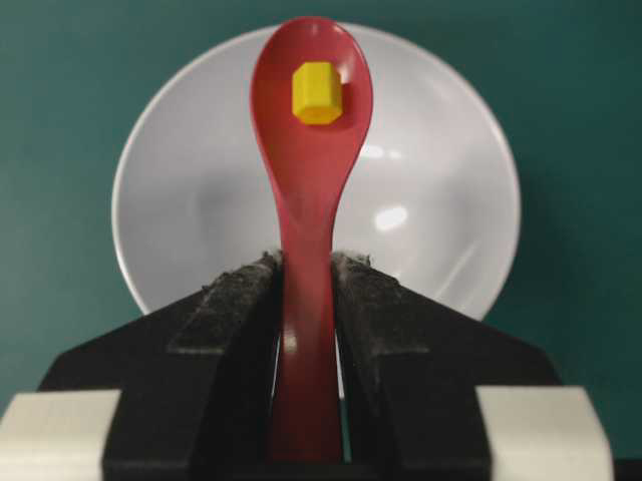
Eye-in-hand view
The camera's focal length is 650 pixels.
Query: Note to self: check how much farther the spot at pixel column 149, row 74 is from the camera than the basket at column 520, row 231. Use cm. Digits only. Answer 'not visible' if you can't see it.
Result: not visible
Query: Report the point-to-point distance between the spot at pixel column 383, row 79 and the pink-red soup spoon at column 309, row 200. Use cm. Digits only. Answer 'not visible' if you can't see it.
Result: 13.6
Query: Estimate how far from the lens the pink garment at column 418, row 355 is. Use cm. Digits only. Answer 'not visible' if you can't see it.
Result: not visible
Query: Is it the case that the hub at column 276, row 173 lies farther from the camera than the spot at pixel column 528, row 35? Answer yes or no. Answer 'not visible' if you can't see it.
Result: not visible
